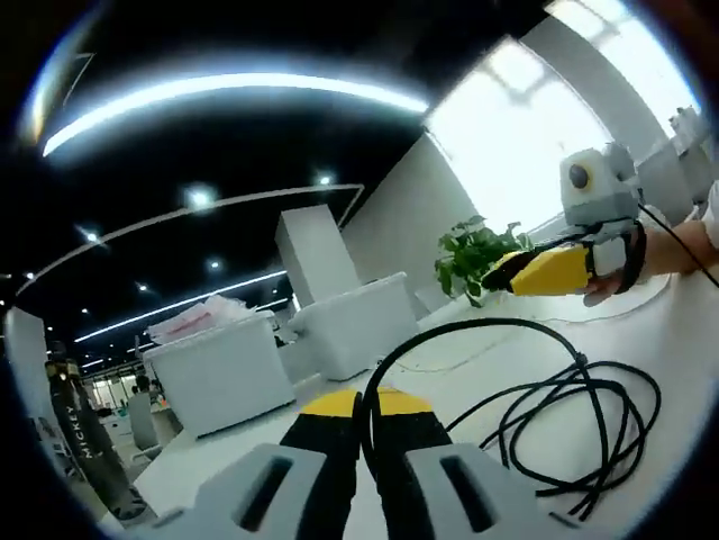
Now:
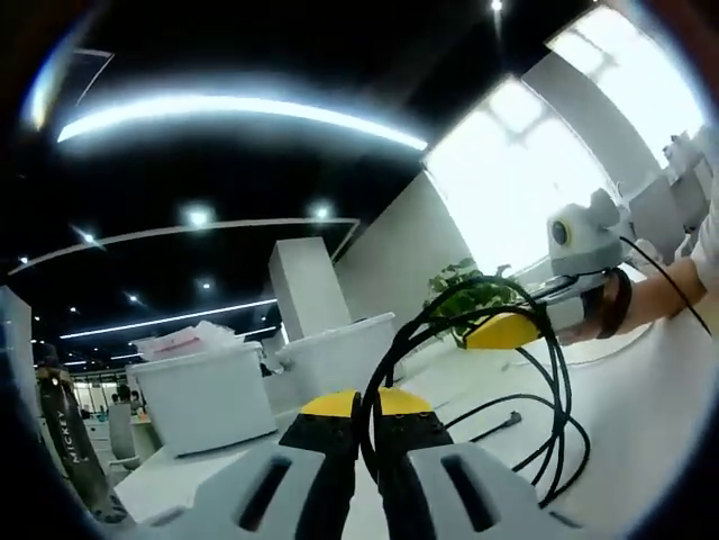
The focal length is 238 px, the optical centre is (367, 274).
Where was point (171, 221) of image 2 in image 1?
[173, 205]
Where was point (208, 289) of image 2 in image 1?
[217, 268]
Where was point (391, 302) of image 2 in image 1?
[402, 262]
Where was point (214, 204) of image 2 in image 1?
[215, 183]
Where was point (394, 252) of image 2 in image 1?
[401, 215]
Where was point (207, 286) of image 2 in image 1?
[216, 265]
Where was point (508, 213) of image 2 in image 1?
[514, 172]
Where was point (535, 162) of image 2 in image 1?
[539, 122]
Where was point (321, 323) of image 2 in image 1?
[332, 289]
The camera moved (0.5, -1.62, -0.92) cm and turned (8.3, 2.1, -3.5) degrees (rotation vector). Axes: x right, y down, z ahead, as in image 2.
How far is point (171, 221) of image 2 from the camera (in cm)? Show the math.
In image 1: (173, 205)
Lens distortion: too large to triangulate
Depth ≈ 211.0 cm
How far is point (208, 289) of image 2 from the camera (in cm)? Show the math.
In image 1: (217, 268)
Lens distortion: too large to triangulate
Depth ≈ 371.5 cm
